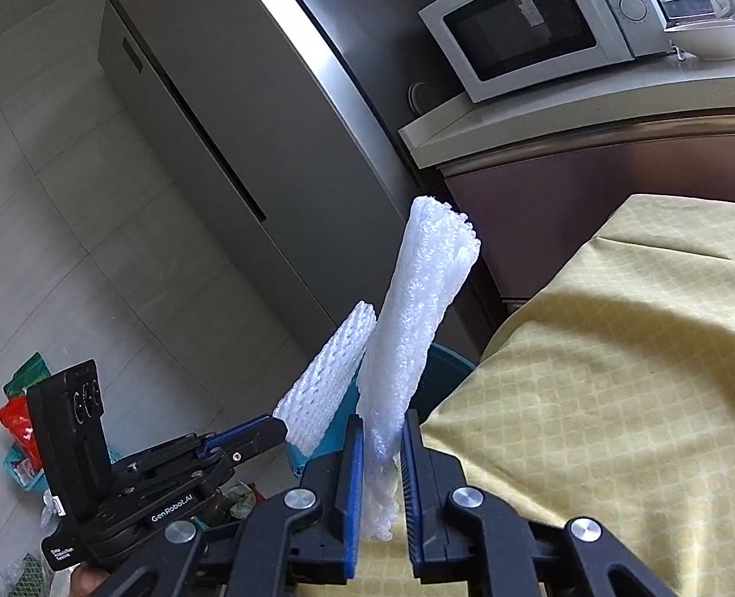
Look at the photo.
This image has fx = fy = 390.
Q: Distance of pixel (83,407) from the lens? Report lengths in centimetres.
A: 17.3
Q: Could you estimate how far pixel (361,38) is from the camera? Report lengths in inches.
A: 25.0
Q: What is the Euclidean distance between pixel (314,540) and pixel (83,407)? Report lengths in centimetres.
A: 19.0
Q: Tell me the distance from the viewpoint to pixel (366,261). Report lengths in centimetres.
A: 86.1
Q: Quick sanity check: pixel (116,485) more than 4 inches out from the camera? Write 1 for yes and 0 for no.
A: 1
